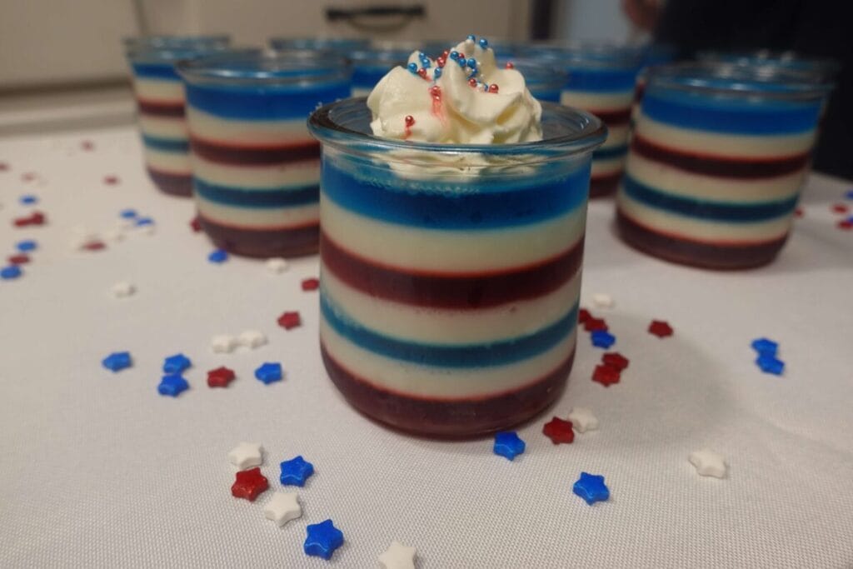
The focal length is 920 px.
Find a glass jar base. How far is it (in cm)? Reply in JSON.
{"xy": [448, 411], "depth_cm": 24.4}
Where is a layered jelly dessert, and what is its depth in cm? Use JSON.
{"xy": [453, 245], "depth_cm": 22.6}
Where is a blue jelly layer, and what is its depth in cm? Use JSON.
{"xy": [455, 199], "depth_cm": 22.2}
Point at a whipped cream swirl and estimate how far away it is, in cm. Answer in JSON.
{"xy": [455, 101], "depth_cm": 23.6}
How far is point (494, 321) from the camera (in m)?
0.236
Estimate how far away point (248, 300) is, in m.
0.325
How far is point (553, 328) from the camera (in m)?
0.247
